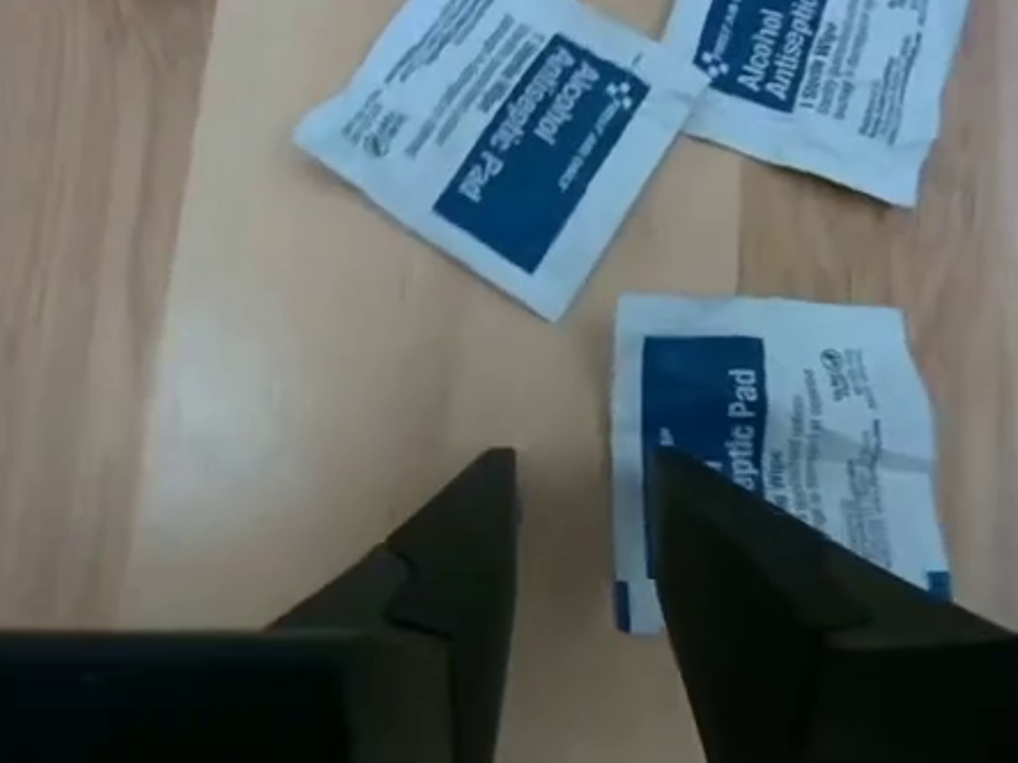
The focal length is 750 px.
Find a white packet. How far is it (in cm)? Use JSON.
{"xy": [499, 127], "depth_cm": 11.8}
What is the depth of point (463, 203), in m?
0.116
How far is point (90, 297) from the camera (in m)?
0.109
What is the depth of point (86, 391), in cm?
10.7
